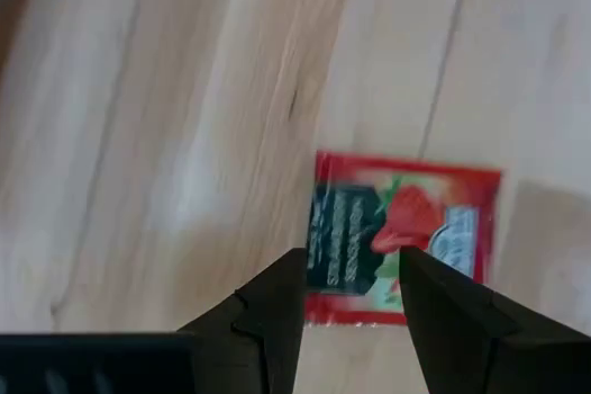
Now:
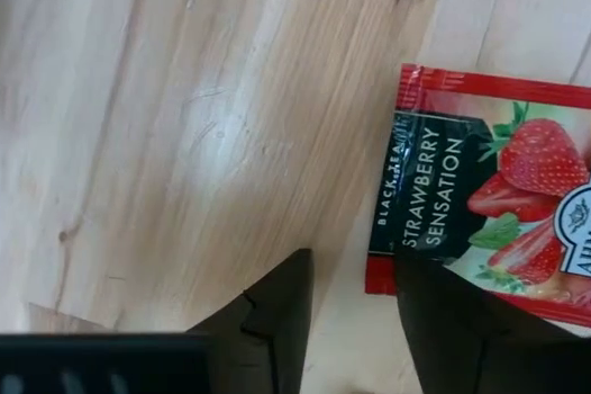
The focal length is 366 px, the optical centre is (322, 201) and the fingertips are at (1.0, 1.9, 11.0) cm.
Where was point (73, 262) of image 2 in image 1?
[63, 328]
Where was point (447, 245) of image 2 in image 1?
[360, 280]
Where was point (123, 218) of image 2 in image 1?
[100, 289]
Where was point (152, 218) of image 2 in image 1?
[123, 285]
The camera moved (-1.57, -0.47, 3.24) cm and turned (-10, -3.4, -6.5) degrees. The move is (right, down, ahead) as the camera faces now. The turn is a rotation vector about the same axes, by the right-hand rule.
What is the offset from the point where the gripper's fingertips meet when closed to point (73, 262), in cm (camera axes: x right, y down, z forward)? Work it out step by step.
In image 1: (63, 328)
Lens distortion: small
With the camera's turn undone = (63, 328) rotated by (10, 3.4, 6.5) degrees = (95, 230)
Disparity in y = 230 - 262 = -32 px
Pixels from centre = 230 - 201 = 29 px
Depth = (focal length * move down - pixels from centre * move ahead) / disparity = (366 * (-0.47) - 29 * 3.24) / (-32) = (-172.02 - 93.96) / (-32) = -265.98 / (-32) = 8.3 cm
Right of the camera = (x - centre x) * depth / focal length = (73 - 322) * 8.3 / 366 = -5.6 cm
Down from the camera = (y - centre y) * depth / focal length = (262 - 201) * 8.3 / 366 = 1.4 cm
From the fingertips = (right, down, depth) - fingertips = (-5.6, 1.4, 8.3) - (1.0, 1.9, 11.0) = (-6.6, -0.5, -2.7) cm
Would closing now pinch that exact spot? no
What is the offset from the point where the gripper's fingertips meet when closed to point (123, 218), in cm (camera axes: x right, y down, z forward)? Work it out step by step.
In image 1: (100, 289)
Lens distortion: small
With the camera's turn undone = (100, 289) rotated by (10, 3.4, 6.5) degrees = (128, 199)
Disparity in y = 199 - 218 = -19 px
Pixels from centre = 199 - 201 = -2 px
Depth = (focal length * move down - pixels from centre * move ahead) / disparity = (366 * (-0.47) - (-2) * 3.24) / (-19) = (-172.02 - (-6.48)) / (-19) = -165.54 / (-19) = 8.7 cm
Right of the camera = (x - centre x) * depth / focal length = (123 - 322) * 8.7 / 366 = -4.7 cm
Down from the camera = (y - centre y) * depth / focal length = (218 - 201) * 8.7 / 366 = 0.4 cm
From the fingertips = (right, down, depth) - fingertips = (-4.7, 0.4, 8.7) - (1.0, 1.9, 11.0) = (-5.7, -1.5, -2.3) cm
Would closing now pinch that exact spot? no
